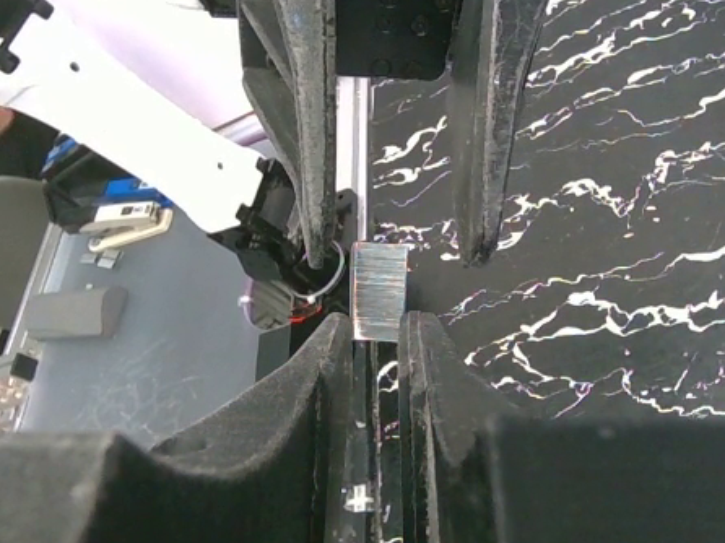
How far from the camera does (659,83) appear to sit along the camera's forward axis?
21.23 inches

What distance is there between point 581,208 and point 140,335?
52.5 centimetres

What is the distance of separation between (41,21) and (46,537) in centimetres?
46.4

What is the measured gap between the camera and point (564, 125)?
574 millimetres

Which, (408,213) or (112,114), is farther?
(408,213)

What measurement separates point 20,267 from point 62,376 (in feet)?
1.840

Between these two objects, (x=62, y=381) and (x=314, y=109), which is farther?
(x=62, y=381)

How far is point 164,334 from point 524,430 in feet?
2.472

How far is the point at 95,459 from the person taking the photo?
0.034 meters

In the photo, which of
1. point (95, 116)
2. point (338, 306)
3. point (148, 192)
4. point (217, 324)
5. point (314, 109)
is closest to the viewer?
point (314, 109)

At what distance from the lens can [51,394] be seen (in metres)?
0.815

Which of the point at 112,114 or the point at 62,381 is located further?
the point at 62,381

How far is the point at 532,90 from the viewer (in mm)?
618

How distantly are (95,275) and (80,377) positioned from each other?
0.508ft

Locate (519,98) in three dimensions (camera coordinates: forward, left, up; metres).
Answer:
(0.137, -0.035, 0.038)

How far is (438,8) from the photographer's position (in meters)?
0.178

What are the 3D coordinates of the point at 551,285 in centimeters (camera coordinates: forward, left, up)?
(50.5, -15.3, -1.1)

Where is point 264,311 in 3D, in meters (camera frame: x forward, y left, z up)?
(0.670, 0.100, -0.040)

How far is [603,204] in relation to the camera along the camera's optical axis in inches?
20.25

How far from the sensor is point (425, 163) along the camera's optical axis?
25.59 inches

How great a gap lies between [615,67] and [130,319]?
0.615m

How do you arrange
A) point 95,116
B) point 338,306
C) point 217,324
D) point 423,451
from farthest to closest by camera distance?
point 217,324
point 338,306
point 95,116
point 423,451

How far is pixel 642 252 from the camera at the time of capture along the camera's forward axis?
476 millimetres
